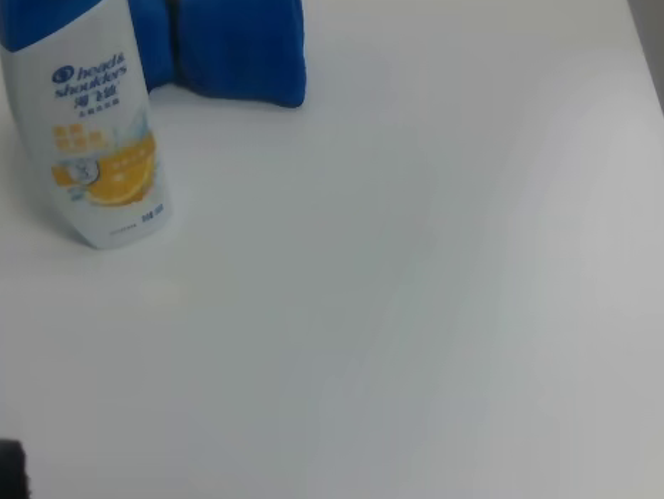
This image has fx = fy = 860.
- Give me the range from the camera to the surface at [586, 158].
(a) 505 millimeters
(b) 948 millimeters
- a
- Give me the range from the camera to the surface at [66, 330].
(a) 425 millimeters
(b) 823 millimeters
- a
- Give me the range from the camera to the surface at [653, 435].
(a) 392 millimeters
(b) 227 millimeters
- a
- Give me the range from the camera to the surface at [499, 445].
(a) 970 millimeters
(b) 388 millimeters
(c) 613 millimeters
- b
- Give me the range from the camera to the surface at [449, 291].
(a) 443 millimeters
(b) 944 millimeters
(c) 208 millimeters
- a
